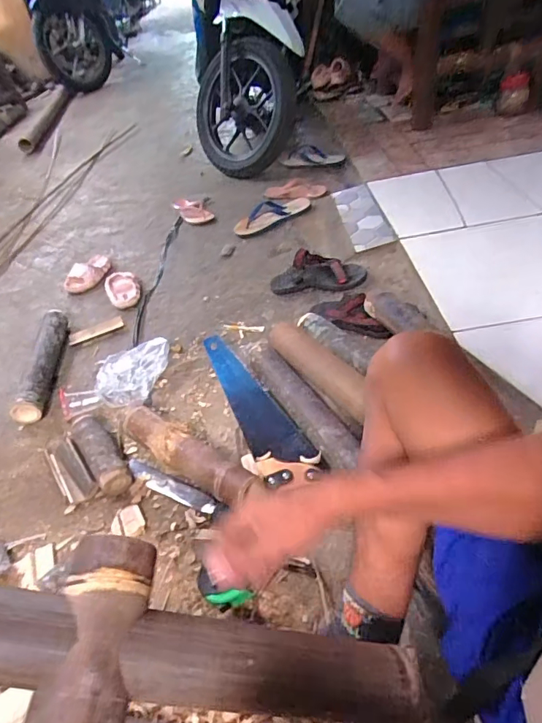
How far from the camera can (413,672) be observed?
463 millimetres

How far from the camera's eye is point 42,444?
3.355 ft

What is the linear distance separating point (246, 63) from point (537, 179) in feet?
3.618

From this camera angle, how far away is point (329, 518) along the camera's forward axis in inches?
17.39

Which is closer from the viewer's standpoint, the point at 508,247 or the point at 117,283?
the point at 508,247

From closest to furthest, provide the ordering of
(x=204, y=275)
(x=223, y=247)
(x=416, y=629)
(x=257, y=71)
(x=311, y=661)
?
(x=311, y=661), (x=416, y=629), (x=204, y=275), (x=223, y=247), (x=257, y=71)

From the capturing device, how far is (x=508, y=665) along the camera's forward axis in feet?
1.429

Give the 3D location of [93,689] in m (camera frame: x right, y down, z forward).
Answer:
(-0.134, 0.247, 0.365)

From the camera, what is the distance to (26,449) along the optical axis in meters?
1.012

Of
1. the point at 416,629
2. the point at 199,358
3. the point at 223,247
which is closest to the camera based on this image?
the point at 416,629

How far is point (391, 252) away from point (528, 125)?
81.5 centimetres

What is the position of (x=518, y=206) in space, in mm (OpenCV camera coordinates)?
(722, -454, 1341)

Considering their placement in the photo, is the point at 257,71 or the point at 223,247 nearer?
the point at 223,247

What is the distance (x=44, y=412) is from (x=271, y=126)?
4.523 ft

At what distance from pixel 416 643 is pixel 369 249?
37.95 inches

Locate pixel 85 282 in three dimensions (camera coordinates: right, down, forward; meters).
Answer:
(-0.568, -0.243, 1.424)

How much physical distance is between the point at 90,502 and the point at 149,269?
76.9 centimetres

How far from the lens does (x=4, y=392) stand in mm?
1128

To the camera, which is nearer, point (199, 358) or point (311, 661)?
point (311, 661)

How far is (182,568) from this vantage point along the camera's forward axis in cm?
77.5

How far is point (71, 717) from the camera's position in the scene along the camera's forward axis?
0.352 meters

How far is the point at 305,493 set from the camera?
451mm

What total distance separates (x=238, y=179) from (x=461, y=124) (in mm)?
833
